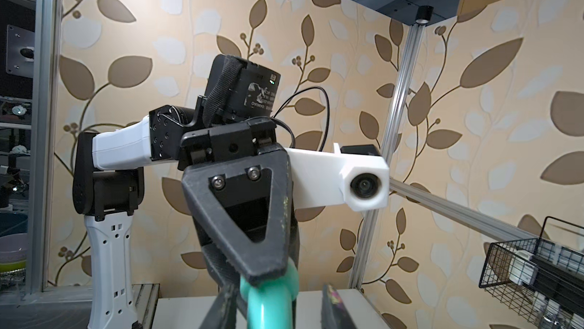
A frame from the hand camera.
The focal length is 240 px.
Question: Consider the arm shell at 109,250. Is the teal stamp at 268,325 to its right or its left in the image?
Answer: right

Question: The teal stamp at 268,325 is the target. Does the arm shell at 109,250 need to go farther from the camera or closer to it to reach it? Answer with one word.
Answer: closer

